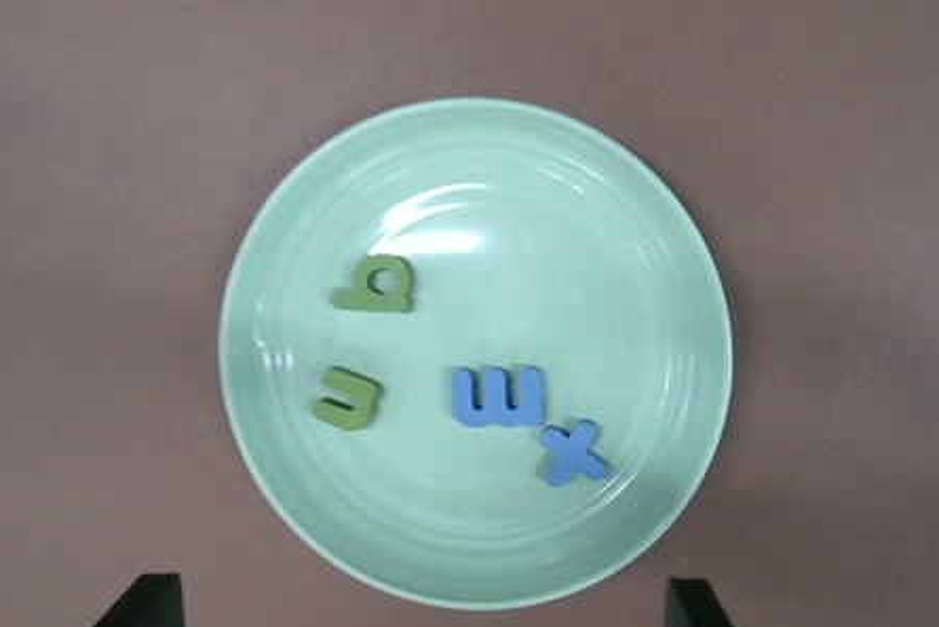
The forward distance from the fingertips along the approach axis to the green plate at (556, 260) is 171 millimeters.
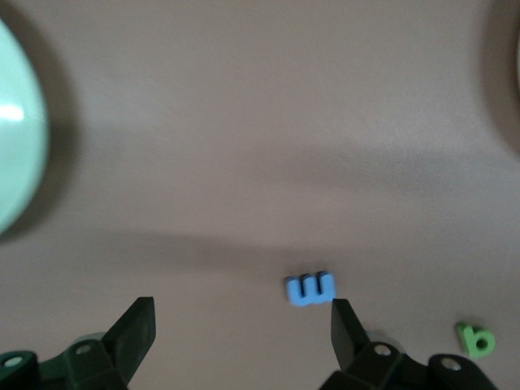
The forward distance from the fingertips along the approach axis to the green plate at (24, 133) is 67 millimeters.
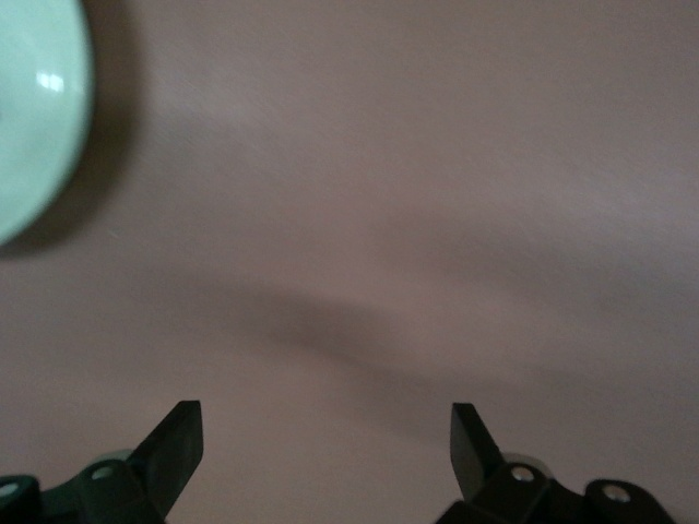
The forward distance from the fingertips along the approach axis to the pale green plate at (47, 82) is 54 millimeters.
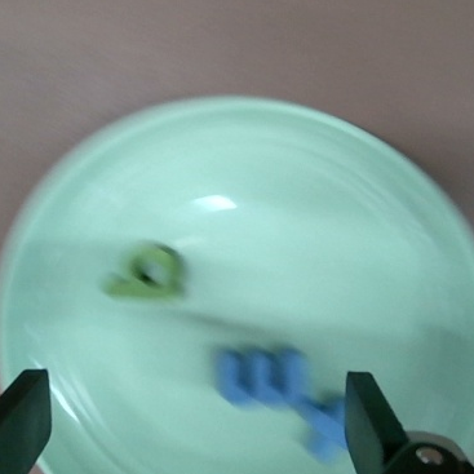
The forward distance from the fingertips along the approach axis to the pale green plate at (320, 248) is 47 millimeters.
